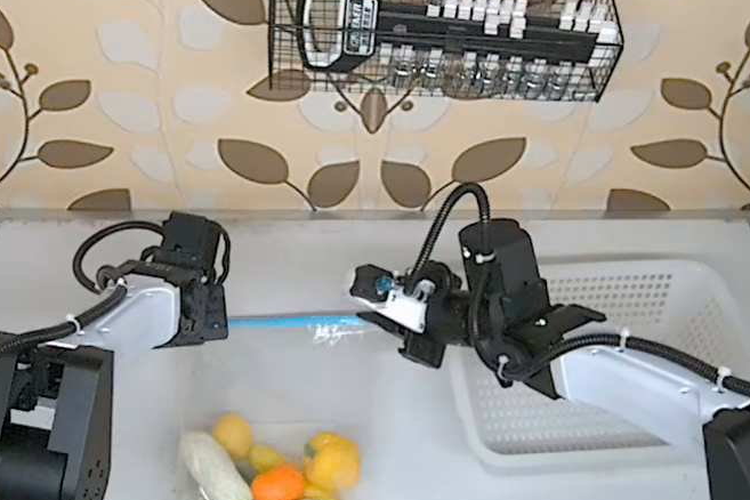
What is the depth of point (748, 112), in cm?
111.8
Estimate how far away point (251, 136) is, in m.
1.158
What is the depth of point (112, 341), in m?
0.648
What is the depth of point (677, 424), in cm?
58.4
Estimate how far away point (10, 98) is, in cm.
111.2
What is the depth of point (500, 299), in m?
0.756
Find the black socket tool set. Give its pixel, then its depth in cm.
(346, 22), 85.6 cm
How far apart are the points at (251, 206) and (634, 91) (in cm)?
54.8
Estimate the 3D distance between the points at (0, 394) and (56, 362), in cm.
4.5
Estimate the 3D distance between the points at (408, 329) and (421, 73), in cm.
27.8
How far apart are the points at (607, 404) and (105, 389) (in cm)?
37.8
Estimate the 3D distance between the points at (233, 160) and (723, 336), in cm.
67.9
